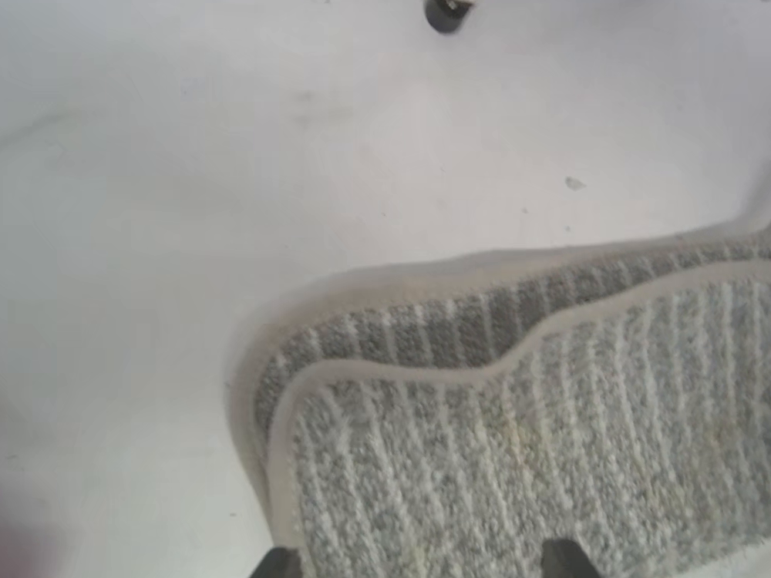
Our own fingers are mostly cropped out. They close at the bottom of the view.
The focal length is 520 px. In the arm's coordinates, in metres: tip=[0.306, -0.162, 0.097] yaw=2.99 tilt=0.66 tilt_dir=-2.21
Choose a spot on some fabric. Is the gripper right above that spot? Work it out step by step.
Fabric: pixel (637, 436)
Going straight down, the gripper lands at: (308, 458)
Gap right in the image ≈ 0.130 m
Gap up in the image ≈ -0.001 m
Image right, in the arm's axes = (cos(yaw), sin(yaw)) = (cos(2.99), sin(2.99)) = (-0.989, 0.151)
Image up, in the arm's axes = (-sin(yaw), cos(yaw)) = (-0.151, -0.989)
Move = gap right * image right + gap up * image up = 0.130 * (-0.989, 0.151) + (-0.001) * (-0.151, -0.989) = (-0.128, 0.021) m
New position = tip + move = (0.306, -0.162) + (-0.128, 0.021) = (0.178, -0.141) m
Length of the move = sqrt((-0.128)^2 + 0.021^2) = 0.130 m
Lined up (within 0.02 m)? 0.130 >= 0.02, so no
